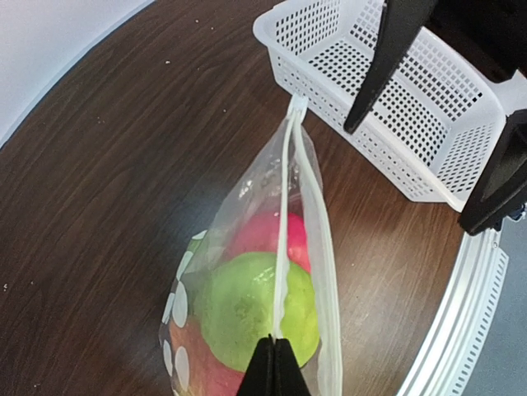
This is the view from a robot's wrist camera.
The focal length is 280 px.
To the gripper's fingertips, which is closer: the white basket at x=431, y=131 or the fruit at x=233, y=304?

The fruit.

In the picture, would the bag at x=212, y=325 be moved right or left to get to the white basket at x=431, y=131?

Right.

When the white basket at x=431, y=131 is moved over to the bag at x=212, y=325, does it end up farther from the camera or closer to it?

Closer.

